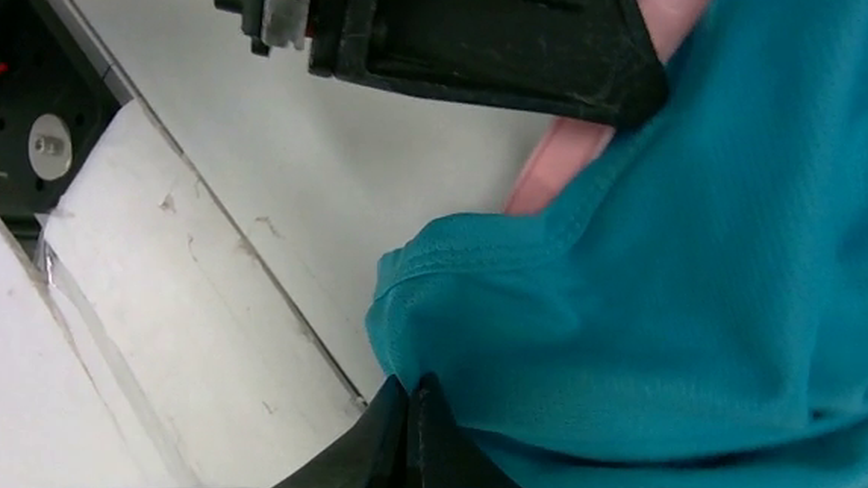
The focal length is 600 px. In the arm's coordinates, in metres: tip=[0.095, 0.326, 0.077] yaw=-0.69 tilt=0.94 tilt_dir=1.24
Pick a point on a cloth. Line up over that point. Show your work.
Cloth: pixel (696, 328)
Spot straight below the gripper: (487, 364)
Error right in the picture ≈ 0.064 m
Error up in the picture ≈ 0.014 m
Picture right, in the arm's axes = (cos(yaw), sin(yaw)) = (cos(-0.69), sin(-0.69)) = (0.771, -0.637)
Picture up, in the arm's axes = (-sin(yaw), cos(yaw)) = (0.637, 0.771)
Move = error right × picture right + error up × picture up = 0.064 × (0.771, -0.637) + 0.014 × (0.637, 0.771) = (0.058, -0.030) m
Goal = tip + move = (0.095, 0.326) + (0.058, -0.030) = (0.153, 0.296) m
Distance to move = √(0.058² + (-0.030)²) = 0.065 m
Lined up before moving (within 0.02 m)? 0.065 ≥ 0.02, so no
